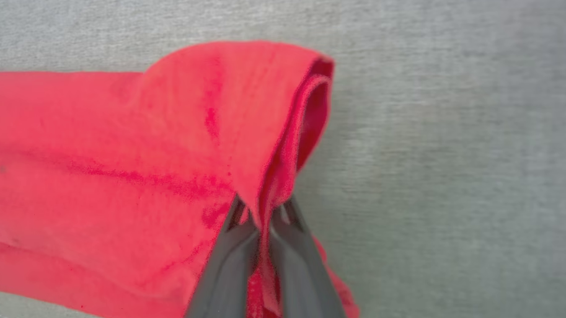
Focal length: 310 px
From this vantage point, how far off is point 499,153?
Answer: around 12.0 cm
Does point 362,313 appear deeper in the image than point 2,92? (yes/no)
Answer: no
Calculate the distance from point 362,313 to point 131,246.
Answer: around 11.3 cm
how far behind point 333,185, depth-wise, is point 34,92?
Answer: around 2.3 cm
How long would a straight line from point 104,142 to point 333,185 be?
Answer: around 11.4 cm
What distance separates point 131,246 from the camera?
Answer: around 14.4 cm
